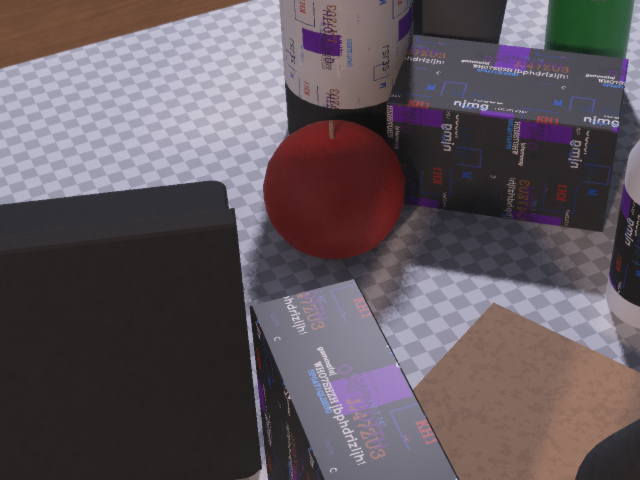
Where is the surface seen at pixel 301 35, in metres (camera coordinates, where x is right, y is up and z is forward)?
(-0.010, 0.114, 0.685)

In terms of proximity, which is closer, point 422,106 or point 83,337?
point 83,337

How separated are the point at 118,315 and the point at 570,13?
1.303 feet

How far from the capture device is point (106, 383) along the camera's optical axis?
1.559ft

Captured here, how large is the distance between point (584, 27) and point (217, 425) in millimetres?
355

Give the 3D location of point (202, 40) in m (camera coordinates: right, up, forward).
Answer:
(-0.080, 0.136, 0.839)

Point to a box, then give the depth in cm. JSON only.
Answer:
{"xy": [507, 130], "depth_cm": 65.0}

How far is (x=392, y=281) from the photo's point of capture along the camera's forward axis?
2.155 feet

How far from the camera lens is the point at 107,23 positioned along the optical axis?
7.746ft

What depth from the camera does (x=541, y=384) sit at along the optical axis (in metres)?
0.570

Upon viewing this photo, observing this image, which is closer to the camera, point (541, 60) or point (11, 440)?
point (11, 440)

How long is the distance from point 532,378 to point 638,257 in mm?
82

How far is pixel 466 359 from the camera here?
583 mm

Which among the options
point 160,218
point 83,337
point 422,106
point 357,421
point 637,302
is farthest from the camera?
point 422,106

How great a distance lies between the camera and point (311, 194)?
625 mm

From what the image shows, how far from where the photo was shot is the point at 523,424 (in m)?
0.553

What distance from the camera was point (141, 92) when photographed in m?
0.796

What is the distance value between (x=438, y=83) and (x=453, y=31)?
0.069 meters
